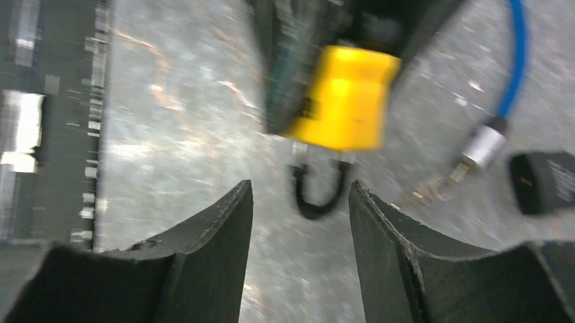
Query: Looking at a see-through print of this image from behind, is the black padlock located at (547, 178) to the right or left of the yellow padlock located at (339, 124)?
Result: Left.
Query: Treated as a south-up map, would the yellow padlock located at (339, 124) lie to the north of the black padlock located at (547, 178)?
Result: No.
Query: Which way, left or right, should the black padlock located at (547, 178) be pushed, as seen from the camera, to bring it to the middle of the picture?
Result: Left.
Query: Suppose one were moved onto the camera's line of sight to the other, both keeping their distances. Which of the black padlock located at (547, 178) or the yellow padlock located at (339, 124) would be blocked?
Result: The black padlock.
